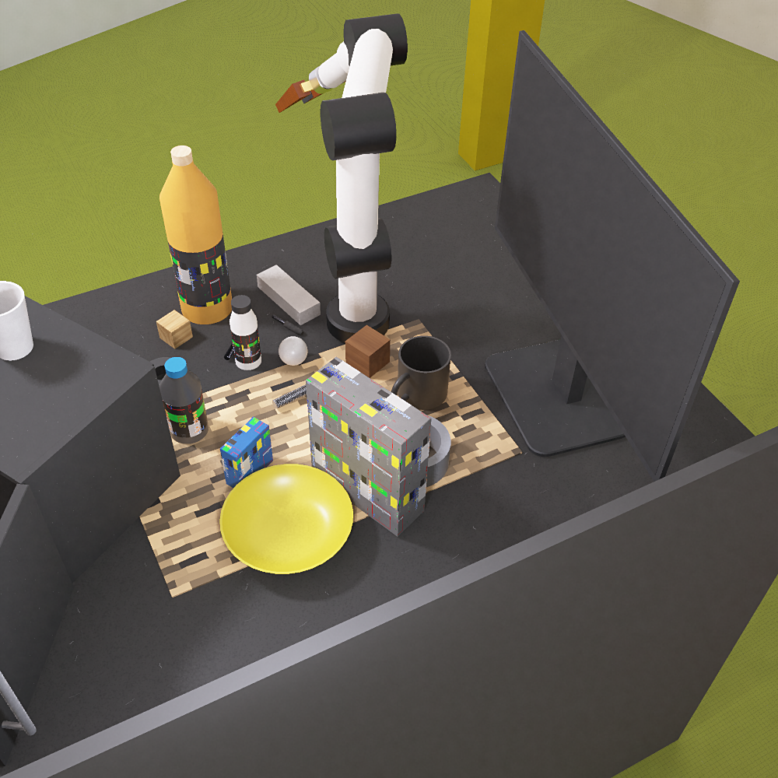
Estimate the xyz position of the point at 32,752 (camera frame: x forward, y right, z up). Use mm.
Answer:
(1096, -416, -424)

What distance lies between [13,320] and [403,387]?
0.572 m

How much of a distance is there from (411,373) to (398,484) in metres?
0.245

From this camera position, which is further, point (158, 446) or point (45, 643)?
point (158, 446)

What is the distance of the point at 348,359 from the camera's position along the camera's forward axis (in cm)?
151.9

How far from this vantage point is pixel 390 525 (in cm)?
129.9

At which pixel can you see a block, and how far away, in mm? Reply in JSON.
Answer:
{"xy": [367, 351], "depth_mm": 1479}

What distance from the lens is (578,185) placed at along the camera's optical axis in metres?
1.250

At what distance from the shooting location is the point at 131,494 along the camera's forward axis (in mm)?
1279

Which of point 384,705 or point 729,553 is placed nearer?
point 384,705

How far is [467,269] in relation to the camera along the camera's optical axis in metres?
1.701

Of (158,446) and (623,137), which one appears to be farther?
(623,137)

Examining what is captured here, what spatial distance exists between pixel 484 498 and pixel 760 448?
0.391 m

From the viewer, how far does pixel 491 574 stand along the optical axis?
1012 millimetres

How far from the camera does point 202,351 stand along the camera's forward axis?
154.8cm

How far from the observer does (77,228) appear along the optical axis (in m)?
3.168

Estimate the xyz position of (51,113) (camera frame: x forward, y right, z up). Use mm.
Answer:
(3648, -1310, 1068)

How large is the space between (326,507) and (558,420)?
1.276ft
